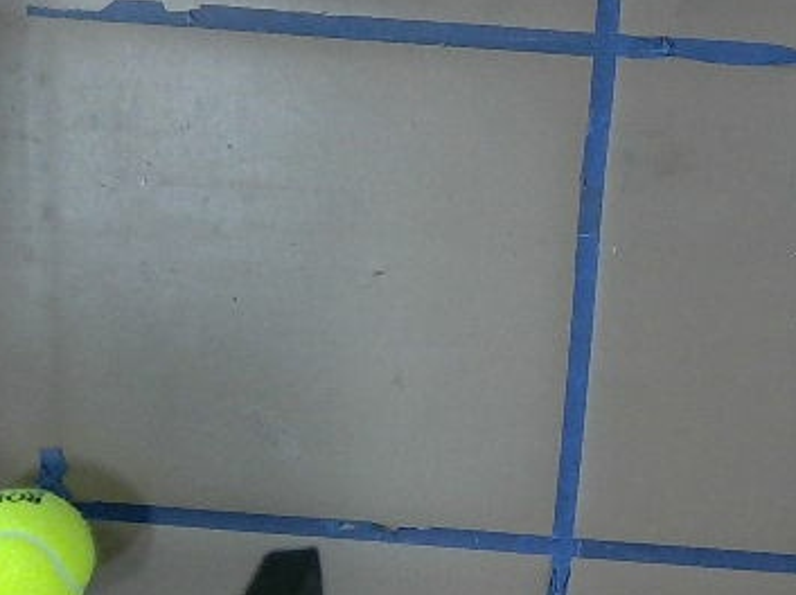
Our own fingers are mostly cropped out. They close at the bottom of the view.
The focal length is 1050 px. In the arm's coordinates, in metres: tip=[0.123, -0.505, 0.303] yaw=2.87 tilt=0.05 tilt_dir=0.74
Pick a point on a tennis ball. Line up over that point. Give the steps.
Tennis ball: at (14, 560)
Where the gripper would land: (603, 214)
Gap right in the image ≈ -0.255 m
Gap up in the image ≈ -0.136 m
Image right, in the arm's axes = (cos(yaw), sin(yaw)) = (cos(2.87), sin(2.87)) = (-0.963, 0.268)
Image up, in the arm's axes = (-sin(yaw), cos(yaw)) = (-0.268, -0.963)
Move = gap right × image right + gap up × image up = -0.255 × (-0.963, 0.268) + (-0.136) × (-0.268, -0.963) = (0.282, 0.063) m
Target = tip + move = (0.123, -0.505) + (0.282, 0.063) = (0.405, -0.442) m
Distance to move = √(0.282² + 0.063²) = 0.289 m
Lined up already (within 0.02 m)? 0.289 ≥ 0.02, so no
